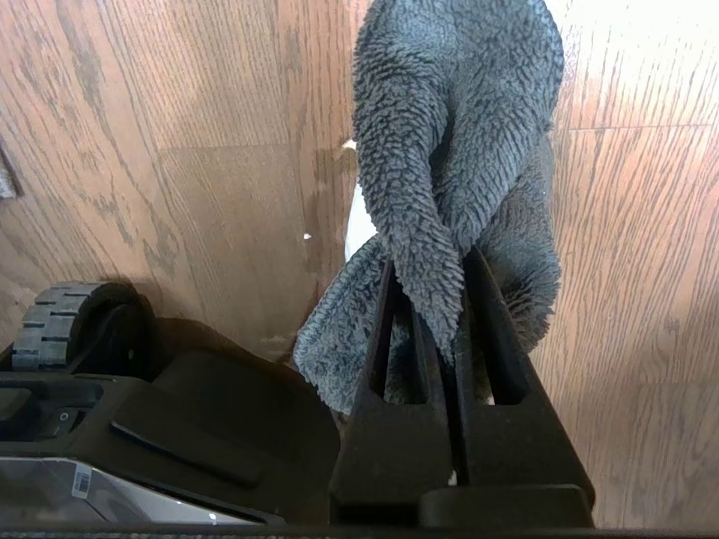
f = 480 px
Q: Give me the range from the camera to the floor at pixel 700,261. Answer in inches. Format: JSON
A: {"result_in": 19.5}
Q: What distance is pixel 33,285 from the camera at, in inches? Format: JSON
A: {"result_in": 22.6}
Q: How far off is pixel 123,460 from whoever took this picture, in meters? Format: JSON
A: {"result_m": 0.357}
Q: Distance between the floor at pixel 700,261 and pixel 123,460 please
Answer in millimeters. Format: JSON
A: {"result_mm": 576}
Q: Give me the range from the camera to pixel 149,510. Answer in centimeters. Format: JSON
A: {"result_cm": 35.8}
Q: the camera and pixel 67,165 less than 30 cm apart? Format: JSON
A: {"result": false}
